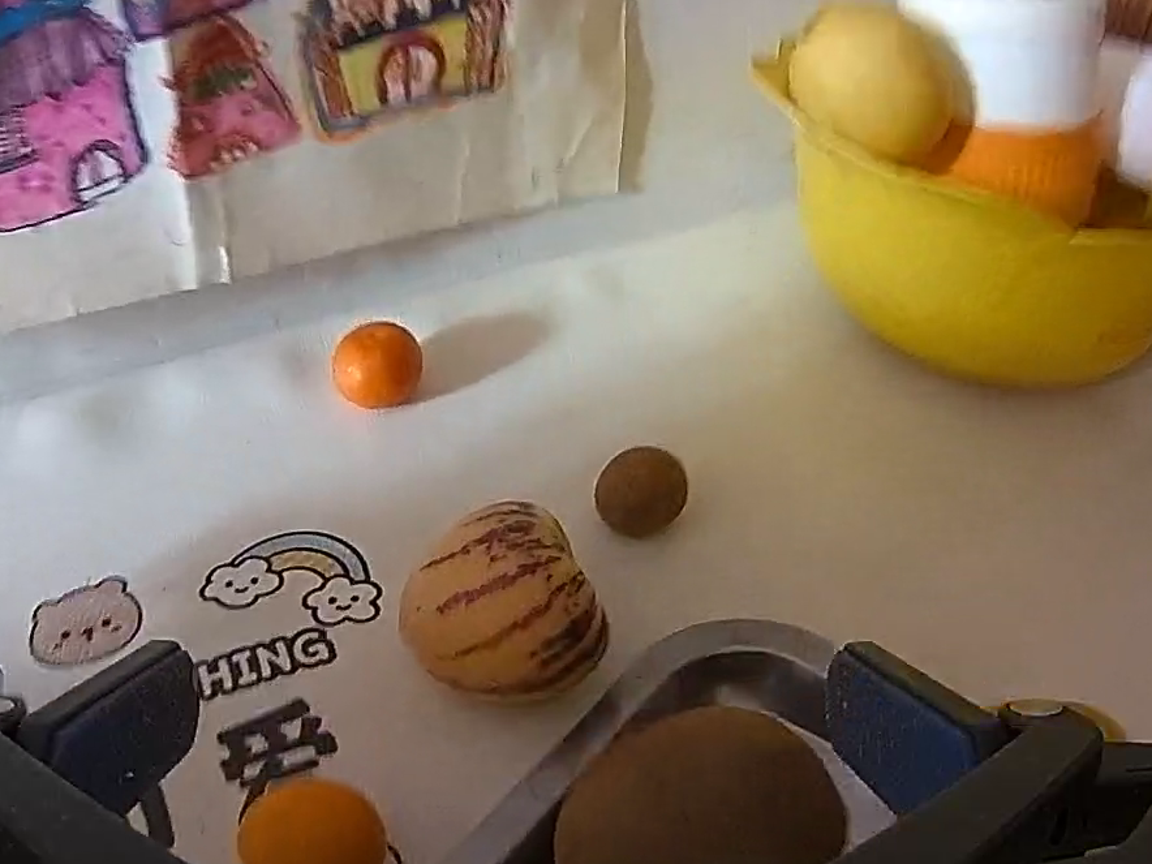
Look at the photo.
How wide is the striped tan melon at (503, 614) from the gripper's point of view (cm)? 4.8 centimeters.
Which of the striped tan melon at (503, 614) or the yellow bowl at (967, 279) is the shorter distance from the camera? The striped tan melon.
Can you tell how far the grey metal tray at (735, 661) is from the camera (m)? 0.253 meters.
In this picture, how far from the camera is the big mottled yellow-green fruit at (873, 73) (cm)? 28.4 centimeters.
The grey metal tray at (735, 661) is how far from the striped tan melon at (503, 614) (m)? 0.068 meters.
